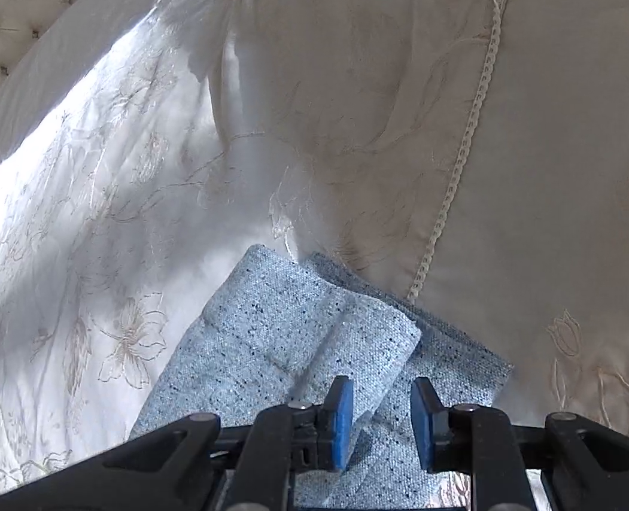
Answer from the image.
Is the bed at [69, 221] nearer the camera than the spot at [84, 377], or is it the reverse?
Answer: The spot at [84, 377]
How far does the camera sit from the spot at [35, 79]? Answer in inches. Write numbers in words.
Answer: Thirty-nine inches
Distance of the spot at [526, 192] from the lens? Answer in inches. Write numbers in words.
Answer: Seven inches
